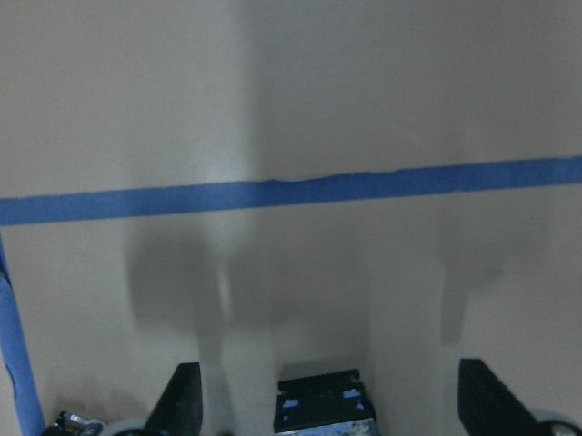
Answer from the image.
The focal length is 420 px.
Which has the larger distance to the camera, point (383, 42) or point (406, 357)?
point (406, 357)
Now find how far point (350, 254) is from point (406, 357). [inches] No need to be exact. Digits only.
2
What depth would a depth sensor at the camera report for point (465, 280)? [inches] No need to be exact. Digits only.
6
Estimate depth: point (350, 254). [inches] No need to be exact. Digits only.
6
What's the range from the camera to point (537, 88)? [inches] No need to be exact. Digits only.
6
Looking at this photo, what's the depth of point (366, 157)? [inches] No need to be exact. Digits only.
6
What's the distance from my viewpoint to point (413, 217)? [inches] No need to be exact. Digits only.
6
